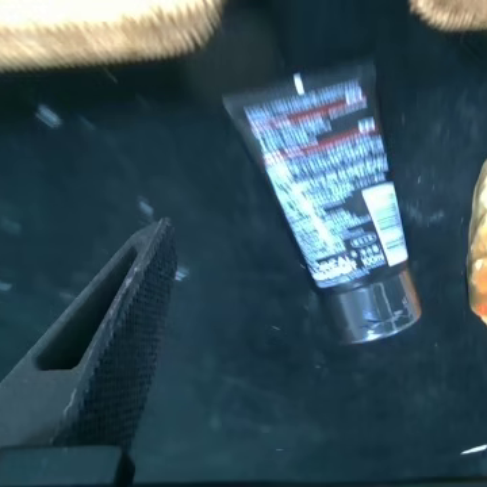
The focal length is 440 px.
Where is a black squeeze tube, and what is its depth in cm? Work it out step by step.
Pixel: (329, 203)
Edges: (296, 74), (348, 342)
Apparent span = √((348 − 296)² + (342 − 74)²) = 273 px
Real span ≈ 13.3 cm
Distance from the camera = focal length × real span / apparent span = 440 × 13.3 / 273 = 21.4 cm
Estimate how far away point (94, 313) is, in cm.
8.8
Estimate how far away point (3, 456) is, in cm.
6.0
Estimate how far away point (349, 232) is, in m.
0.20
